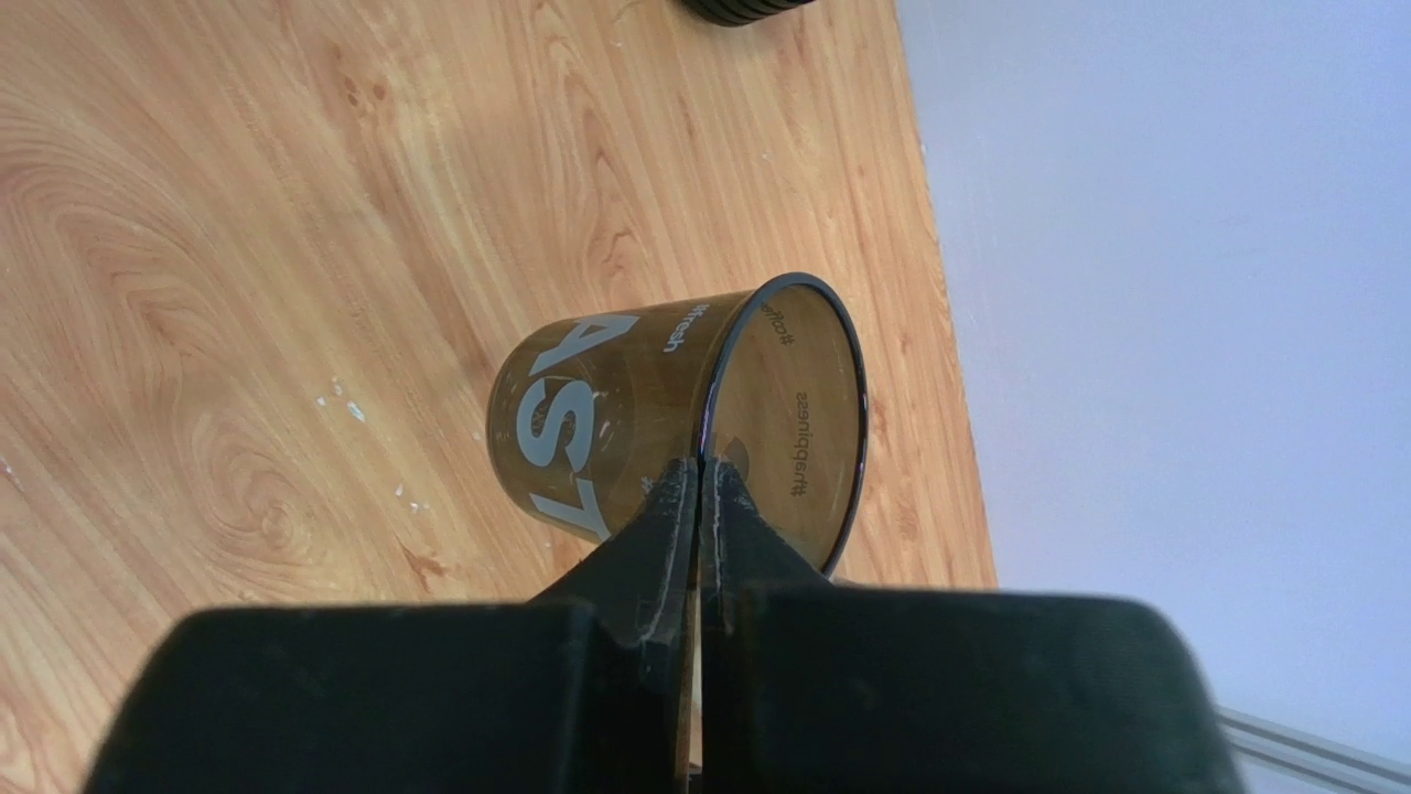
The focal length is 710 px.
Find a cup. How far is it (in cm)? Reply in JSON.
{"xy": [718, 376], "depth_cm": 15.1}
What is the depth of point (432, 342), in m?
0.302
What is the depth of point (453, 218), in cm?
30.4
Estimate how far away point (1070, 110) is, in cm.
50.7
